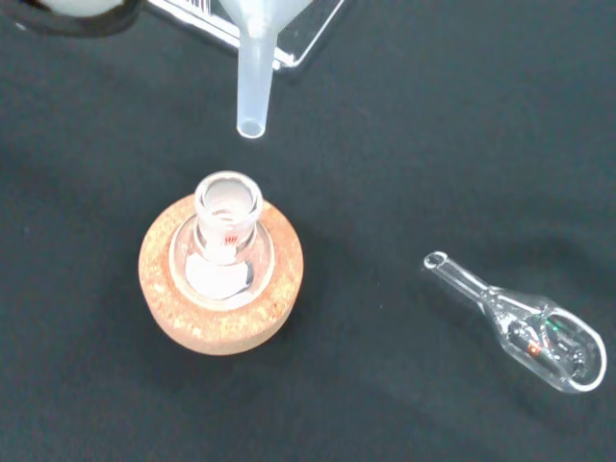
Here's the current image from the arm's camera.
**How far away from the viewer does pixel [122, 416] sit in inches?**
10.8

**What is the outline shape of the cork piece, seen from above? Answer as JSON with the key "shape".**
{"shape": "round"}

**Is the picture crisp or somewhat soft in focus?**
Somewhat soft

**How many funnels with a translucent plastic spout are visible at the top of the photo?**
There is one funnel.

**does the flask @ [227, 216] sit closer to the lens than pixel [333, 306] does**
Yes.

